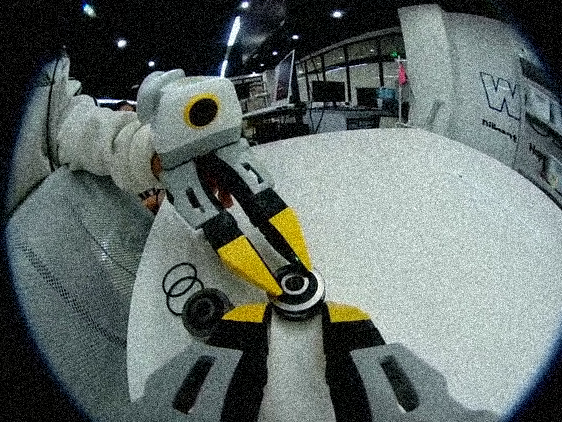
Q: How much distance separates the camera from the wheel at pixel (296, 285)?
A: About 12.1 cm
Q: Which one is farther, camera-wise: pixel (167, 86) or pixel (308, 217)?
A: Pixel (308, 217)
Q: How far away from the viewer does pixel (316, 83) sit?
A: About 214.8 cm
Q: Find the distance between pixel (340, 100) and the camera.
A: About 236.8 cm
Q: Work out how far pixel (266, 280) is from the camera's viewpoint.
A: About 11.1 cm
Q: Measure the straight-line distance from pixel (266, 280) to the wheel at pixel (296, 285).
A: About 2.2 cm
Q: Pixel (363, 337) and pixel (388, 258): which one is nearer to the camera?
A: Pixel (363, 337)
